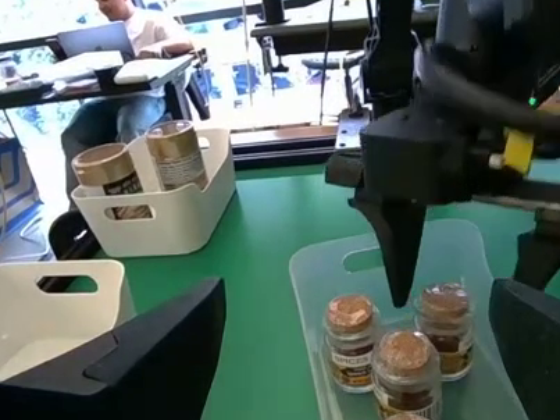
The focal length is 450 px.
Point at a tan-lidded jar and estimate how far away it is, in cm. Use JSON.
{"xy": [350, 315], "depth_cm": 28.8}
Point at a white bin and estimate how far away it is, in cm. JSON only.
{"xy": [2, 326], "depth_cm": 37.5}
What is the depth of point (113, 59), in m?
2.022
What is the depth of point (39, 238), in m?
2.463
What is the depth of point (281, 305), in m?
0.409
